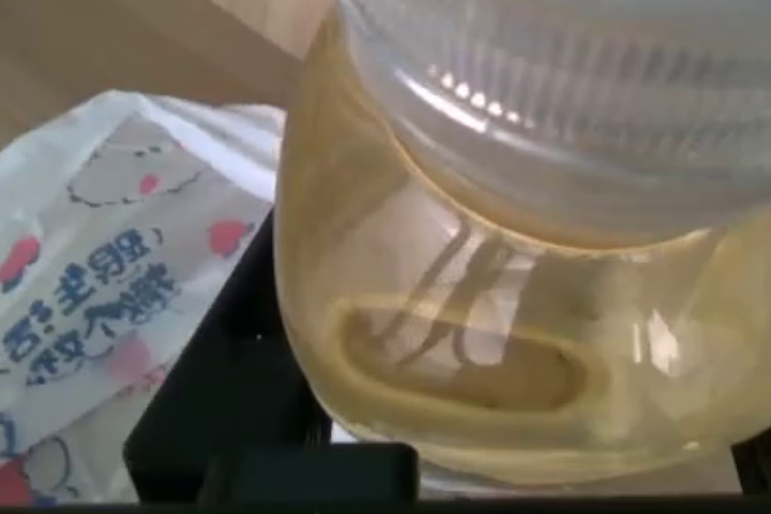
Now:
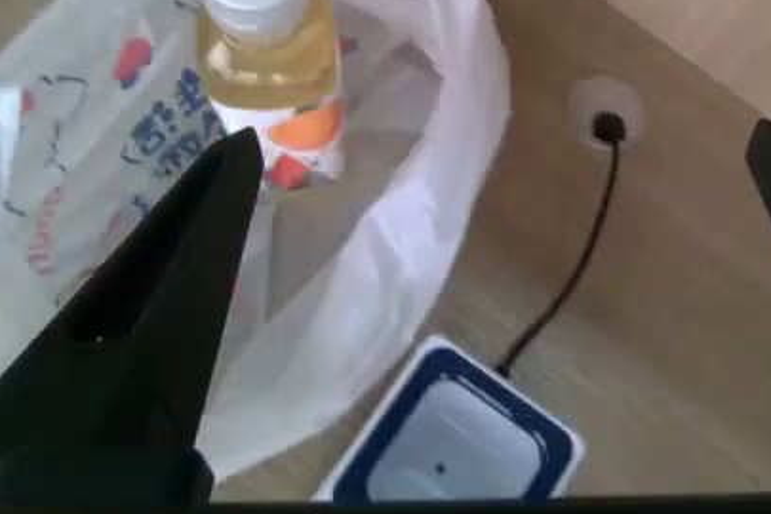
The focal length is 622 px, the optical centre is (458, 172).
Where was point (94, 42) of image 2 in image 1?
out of view
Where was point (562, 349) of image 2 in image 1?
out of view
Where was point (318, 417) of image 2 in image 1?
out of view
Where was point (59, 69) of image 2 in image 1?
out of view
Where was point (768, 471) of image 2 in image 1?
out of view
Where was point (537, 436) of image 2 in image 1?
out of view
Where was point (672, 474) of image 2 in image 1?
out of view
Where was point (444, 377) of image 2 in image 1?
out of view
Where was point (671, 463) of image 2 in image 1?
out of view
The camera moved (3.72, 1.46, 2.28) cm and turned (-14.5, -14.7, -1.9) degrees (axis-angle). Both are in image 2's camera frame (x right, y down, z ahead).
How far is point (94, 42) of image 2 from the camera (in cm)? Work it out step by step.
Same point in image 1: out of view, so can't triangulate
Depth by eye ≈ 28.4 cm
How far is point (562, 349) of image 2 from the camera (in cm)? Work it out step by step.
Same point in image 1: out of view, so can't triangulate
Depth by eye ≈ 37.2 cm
